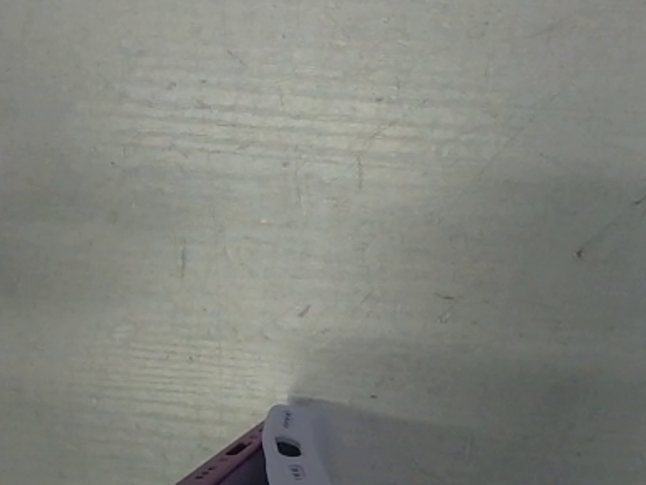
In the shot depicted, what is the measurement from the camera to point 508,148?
5.63 inches

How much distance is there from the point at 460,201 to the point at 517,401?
51 millimetres

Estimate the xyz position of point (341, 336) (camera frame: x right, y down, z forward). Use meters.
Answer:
(0.005, 0.023, 0.160)

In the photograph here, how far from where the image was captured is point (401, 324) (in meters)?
0.157

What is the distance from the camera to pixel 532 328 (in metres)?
0.152

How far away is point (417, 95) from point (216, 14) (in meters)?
0.047

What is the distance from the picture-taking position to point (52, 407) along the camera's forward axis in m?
0.178

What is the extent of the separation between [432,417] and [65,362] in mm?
98

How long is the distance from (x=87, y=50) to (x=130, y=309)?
6.3 cm

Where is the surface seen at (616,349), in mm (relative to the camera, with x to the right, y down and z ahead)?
(69, 25, 150)

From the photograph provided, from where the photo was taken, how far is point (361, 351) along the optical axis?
0.160m

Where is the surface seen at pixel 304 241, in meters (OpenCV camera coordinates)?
(-0.004, 0.000, 0.155)

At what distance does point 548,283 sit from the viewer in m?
0.149

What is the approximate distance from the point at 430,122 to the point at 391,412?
0.072 metres

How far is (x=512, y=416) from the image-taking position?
158 mm

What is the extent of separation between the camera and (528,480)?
162mm

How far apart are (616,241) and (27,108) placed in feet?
0.458

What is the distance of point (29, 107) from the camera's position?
15.7 centimetres
